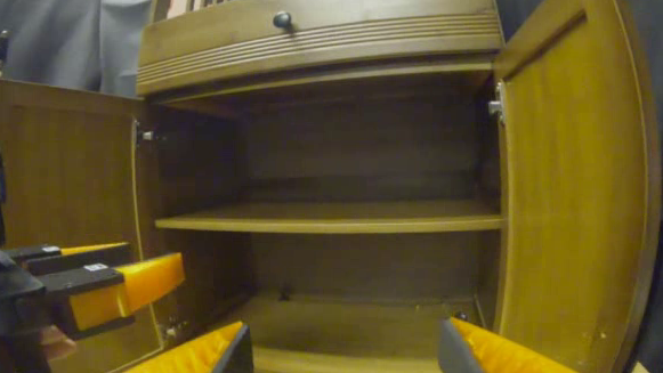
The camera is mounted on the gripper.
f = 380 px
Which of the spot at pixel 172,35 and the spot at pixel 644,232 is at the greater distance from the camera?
spot at pixel 172,35
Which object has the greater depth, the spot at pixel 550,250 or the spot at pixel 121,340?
spot at pixel 121,340
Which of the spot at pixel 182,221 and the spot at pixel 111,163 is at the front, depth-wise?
spot at pixel 111,163
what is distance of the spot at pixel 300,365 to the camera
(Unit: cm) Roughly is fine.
57
